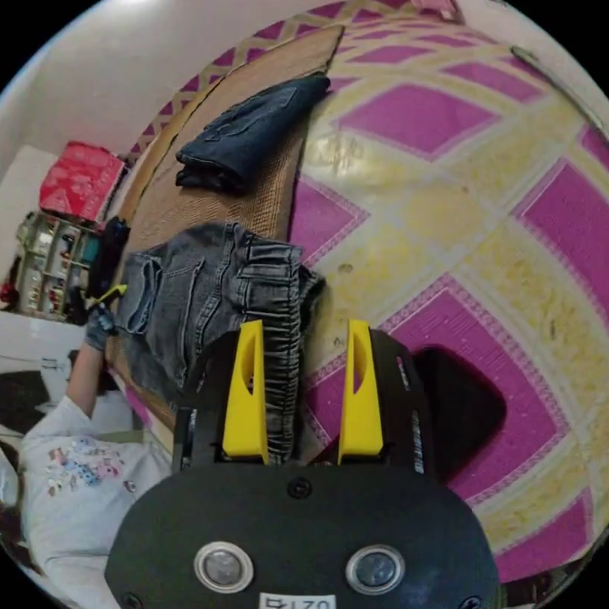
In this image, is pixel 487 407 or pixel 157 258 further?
pixel 157 258

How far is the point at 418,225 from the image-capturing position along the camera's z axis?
17.1 centimetres

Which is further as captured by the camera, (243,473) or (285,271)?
(285,271)

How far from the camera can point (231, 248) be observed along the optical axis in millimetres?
206

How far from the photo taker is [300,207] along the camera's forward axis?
241 mm

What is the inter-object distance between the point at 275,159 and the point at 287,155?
0.83 inches

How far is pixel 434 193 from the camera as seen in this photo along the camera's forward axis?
168 mm

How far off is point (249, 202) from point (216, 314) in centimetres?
17.8

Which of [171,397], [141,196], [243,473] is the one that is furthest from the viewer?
[141,196]

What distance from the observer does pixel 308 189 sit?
0.24m

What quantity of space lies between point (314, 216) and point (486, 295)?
18.7cm

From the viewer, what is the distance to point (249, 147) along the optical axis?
25.7cm

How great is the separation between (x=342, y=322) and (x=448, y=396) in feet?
0.35

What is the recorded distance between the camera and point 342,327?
18.7cm

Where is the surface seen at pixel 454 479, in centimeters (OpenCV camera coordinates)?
(11.8, 13.2, 10.3)

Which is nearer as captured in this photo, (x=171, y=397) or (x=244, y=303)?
(x=244, y=303)

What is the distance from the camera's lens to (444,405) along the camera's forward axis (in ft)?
0.41

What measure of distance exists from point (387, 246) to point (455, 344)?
0.10 metres

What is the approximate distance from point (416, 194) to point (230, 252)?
0.641 ft

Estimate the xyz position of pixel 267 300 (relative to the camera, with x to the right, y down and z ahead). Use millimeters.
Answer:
(-30, -4, 166)

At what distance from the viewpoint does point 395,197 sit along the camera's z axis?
18.7cm

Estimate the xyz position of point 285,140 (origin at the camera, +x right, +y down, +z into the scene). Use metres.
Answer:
(-0.031, -0.267, 0.288)

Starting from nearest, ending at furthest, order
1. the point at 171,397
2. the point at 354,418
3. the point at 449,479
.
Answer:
the point at 354,418
the point at 449,479
the point at 171,397
